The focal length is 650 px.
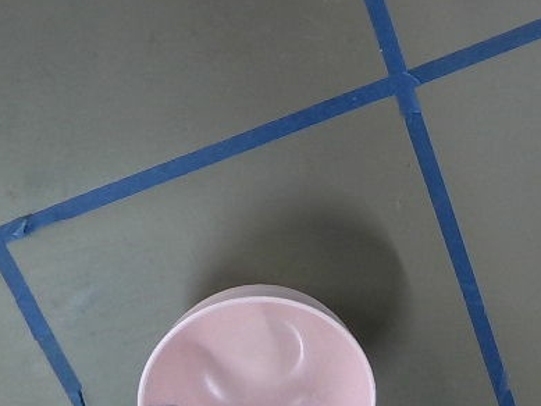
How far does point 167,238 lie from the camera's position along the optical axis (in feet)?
1.18

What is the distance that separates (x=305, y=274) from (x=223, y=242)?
0.05m

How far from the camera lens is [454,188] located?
0.35m

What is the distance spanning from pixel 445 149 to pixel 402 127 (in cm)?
2.7

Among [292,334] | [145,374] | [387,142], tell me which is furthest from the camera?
[292,334]

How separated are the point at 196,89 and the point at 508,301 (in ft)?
0.70

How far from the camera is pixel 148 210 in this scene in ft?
1.16

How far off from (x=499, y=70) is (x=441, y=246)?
10.3 cm

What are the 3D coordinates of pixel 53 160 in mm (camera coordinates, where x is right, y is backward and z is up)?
(-113, -347, 22)

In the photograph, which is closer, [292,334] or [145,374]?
[145,374]

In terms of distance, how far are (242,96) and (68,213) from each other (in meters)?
0.11

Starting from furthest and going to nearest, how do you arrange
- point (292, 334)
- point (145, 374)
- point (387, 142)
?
point (292, 334) > point (387, 142) > point (145, 374)

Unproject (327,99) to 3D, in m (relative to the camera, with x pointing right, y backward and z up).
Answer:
(0.030, -0.337, 0.054)

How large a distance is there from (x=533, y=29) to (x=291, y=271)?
0.605 ft

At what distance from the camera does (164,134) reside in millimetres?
342

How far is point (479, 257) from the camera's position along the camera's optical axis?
0.36 metres

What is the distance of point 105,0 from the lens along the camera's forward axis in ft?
1.06

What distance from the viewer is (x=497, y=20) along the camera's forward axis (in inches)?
12.77

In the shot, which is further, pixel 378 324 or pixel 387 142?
pixel 378 324

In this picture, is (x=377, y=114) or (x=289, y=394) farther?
(x=289, y=394)

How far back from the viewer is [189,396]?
369mm

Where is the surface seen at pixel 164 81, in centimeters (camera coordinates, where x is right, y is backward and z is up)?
(-5.4, -33.4, 6.2)

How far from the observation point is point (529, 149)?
1.130ft
